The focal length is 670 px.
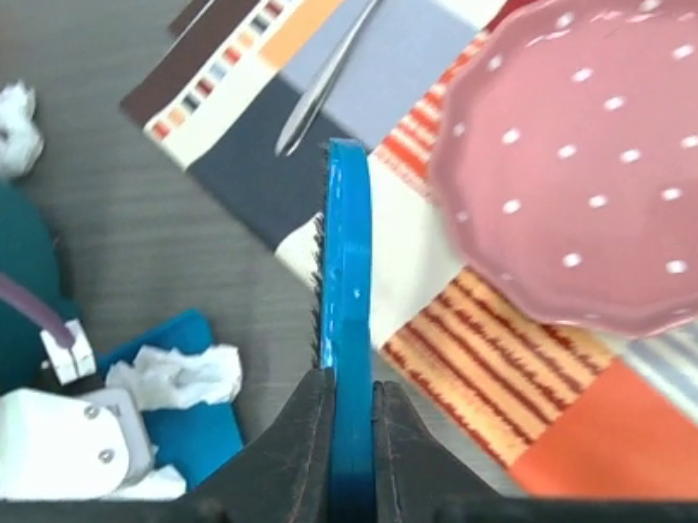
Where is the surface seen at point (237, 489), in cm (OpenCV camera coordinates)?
(-1.4, 2.9, 8.3)

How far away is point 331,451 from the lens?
11.2cm

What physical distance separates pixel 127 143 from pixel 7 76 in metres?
0.137

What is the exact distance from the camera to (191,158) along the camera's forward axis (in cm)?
45.1

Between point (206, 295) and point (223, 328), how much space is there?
0.025 metres

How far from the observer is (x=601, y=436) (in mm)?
321

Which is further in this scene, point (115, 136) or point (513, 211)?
point (115, 136)

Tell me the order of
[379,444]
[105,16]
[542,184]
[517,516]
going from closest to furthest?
[517,516] < [379,444] < [542,184] < [105,16]

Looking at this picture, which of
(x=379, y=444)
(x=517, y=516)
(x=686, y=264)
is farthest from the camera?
(x=686, y=264)

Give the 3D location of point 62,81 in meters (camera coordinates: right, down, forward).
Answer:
(-0.211, -0.132, 0.510)

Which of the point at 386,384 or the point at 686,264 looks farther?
the point at 686,264

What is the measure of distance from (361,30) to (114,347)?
256mm

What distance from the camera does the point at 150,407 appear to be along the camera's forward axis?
1.254ft

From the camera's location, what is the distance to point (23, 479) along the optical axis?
278mm

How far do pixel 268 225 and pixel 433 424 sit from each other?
0.157 metres

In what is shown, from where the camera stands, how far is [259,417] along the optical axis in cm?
38.7

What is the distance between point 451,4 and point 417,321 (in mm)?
199

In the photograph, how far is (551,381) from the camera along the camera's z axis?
336 mm

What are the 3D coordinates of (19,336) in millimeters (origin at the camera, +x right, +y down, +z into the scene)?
(-192, 44, 393)

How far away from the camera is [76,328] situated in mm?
277

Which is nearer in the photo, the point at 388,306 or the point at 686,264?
the point at 686,264

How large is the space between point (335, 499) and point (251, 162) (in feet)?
1.120

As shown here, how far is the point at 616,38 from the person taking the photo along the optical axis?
369mm
